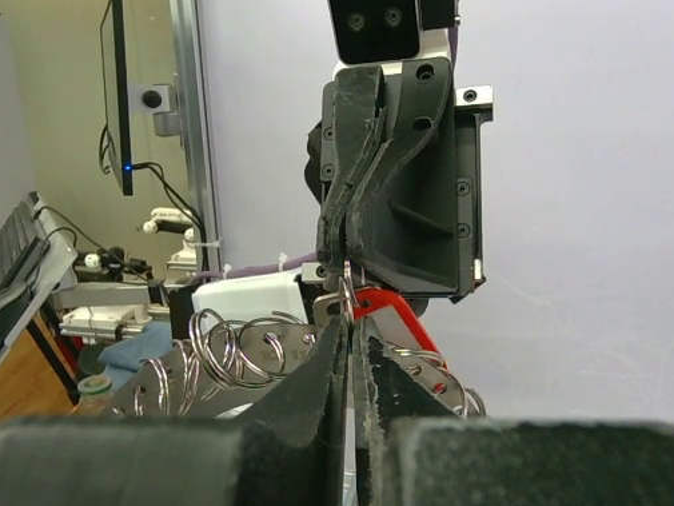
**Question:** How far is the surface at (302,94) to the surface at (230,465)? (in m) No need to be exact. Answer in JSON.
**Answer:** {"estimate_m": 0.69}

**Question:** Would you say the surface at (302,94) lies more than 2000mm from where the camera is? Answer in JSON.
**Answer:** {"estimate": false}

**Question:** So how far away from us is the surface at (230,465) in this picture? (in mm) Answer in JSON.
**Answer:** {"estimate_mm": 33}

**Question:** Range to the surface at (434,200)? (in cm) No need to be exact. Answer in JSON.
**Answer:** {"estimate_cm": 22}

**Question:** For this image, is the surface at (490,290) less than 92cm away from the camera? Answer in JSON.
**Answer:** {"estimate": true}

